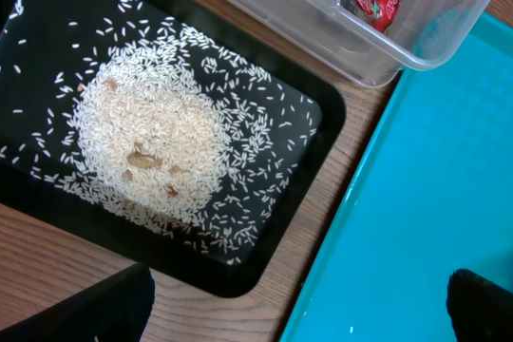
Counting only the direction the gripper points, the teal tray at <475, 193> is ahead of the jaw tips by 19.0 cm.
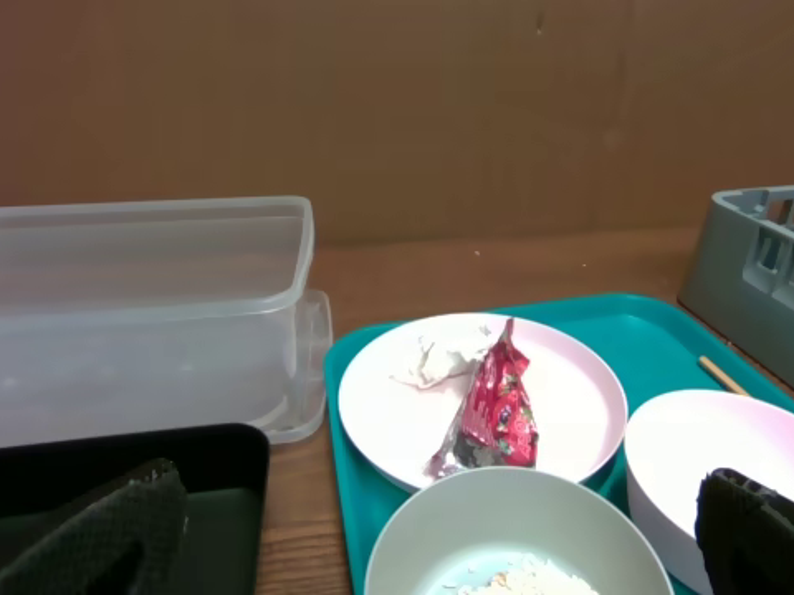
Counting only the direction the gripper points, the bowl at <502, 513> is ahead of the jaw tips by 12.1 cm.
